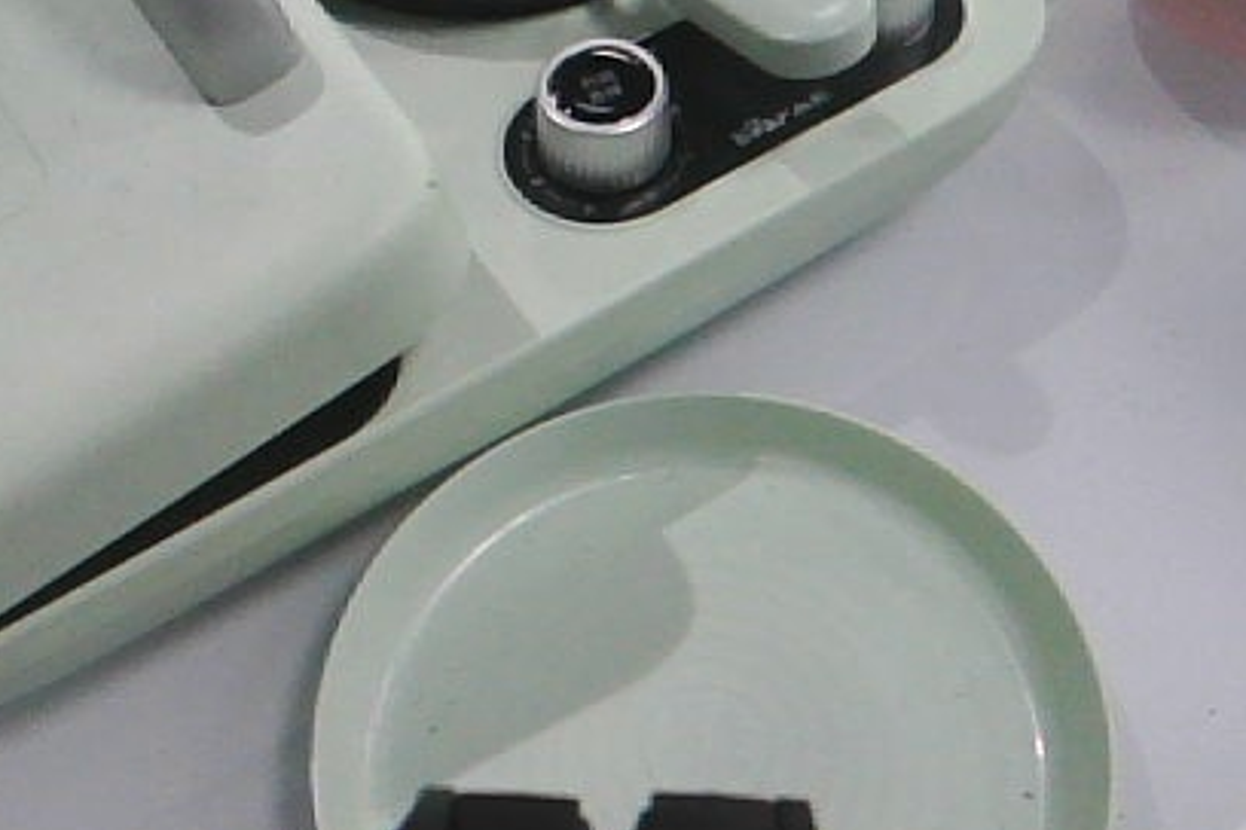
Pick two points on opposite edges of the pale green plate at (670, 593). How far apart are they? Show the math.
Physical size ~ 18.2 cm
Edge pixels: (362, 584), (1108, 797)
Size in the image = sqrt((1108 - 362)**2 + (797 - 584)**2) = 776 px
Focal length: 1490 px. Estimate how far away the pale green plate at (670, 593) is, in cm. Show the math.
Depth = focal length * physical size / size in the image = 1490 * 18.2 / 776 = 34.9 cm
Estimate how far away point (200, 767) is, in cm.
36.7
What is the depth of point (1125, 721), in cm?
36.6
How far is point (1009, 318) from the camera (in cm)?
42.6
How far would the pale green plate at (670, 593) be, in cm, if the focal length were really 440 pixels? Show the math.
Depth = focal length * physical size / size in the image = 440 * 18.2 / 776 = 10.3 cm
